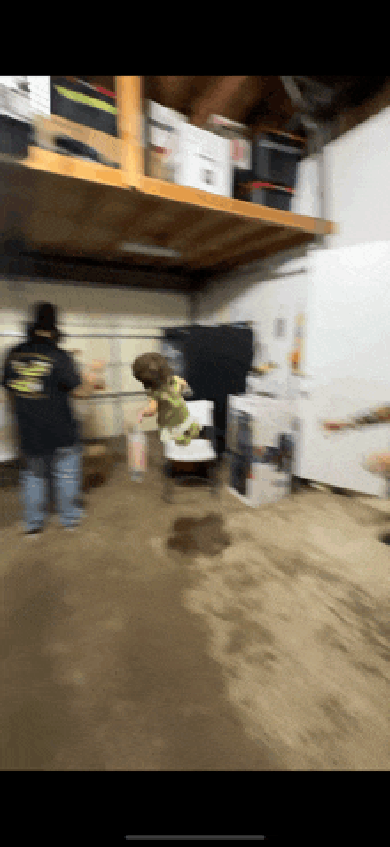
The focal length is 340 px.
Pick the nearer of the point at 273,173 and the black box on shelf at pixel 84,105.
The black box on shelf at pixel 84,105
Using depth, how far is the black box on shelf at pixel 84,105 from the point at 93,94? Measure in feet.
About 0.3 ft
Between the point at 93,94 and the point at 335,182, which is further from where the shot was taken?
The point at 335,182
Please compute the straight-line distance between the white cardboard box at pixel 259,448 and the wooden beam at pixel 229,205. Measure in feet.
About 6.1 ft
